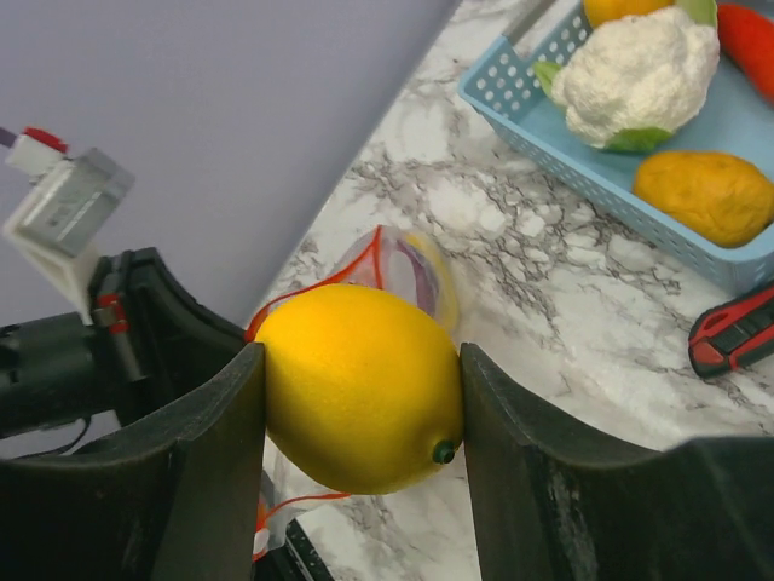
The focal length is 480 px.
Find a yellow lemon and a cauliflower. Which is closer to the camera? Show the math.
Yellow lemon: pixel (364, 384), depth ≈ 11.9 cm
Cauliflower: pixel (633, 85), depth ≈ 33.8 cm
Comparison: 11.9 < 33.8
Closer: yellow lemon
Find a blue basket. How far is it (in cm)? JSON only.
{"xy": [734, 124], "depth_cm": 35.4}
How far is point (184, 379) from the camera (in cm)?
26.4
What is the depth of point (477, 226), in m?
0.47
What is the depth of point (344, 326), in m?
0.13
